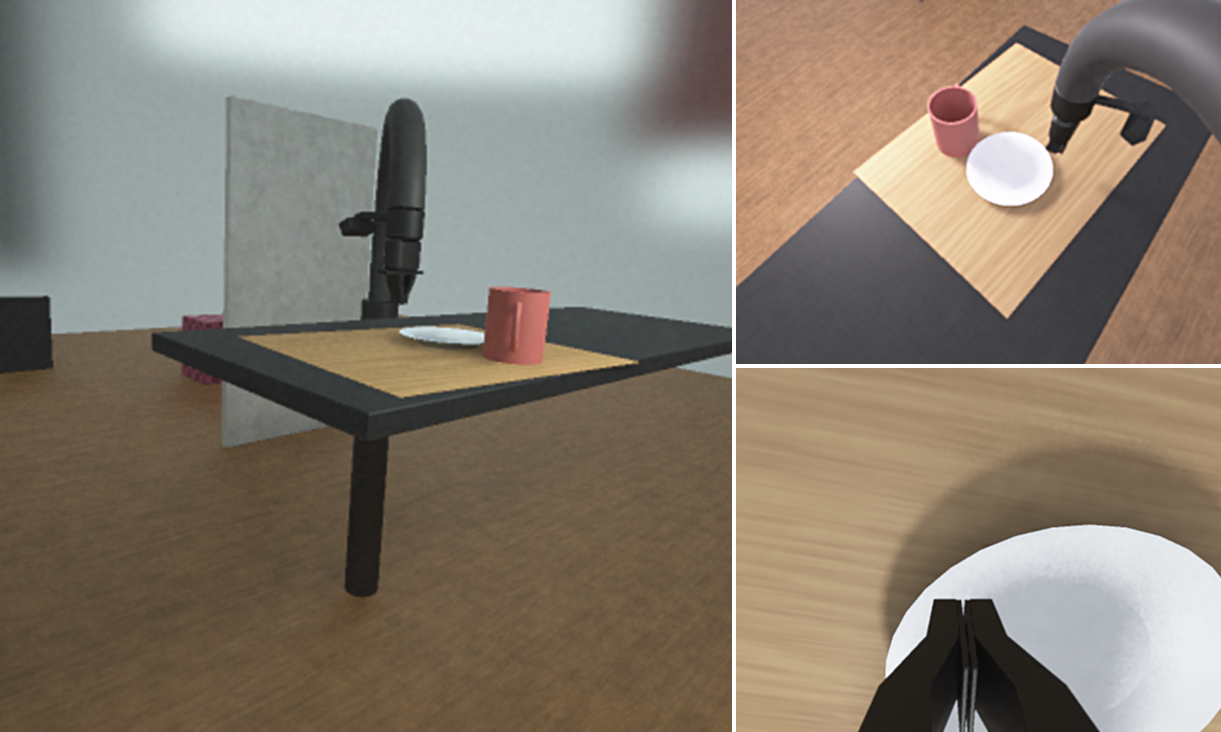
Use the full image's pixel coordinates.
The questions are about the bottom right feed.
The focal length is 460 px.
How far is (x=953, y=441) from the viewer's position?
171 mm

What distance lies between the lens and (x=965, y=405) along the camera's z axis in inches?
6.47

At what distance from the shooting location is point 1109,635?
0.717 ft

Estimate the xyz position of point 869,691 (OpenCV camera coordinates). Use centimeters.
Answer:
(-5.6, 7.2, 23.0)

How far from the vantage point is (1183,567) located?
0.19 m

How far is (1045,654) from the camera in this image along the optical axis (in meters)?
0.22

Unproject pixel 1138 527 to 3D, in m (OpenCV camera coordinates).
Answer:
(0.066, -0.009, 0.196)

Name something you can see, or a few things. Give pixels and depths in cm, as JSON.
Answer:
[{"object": "plate", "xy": [1103, 630], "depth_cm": 21.7}]

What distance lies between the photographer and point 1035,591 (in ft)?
0.67

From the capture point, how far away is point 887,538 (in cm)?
18.8

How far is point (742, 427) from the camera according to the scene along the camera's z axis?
16.0 cm
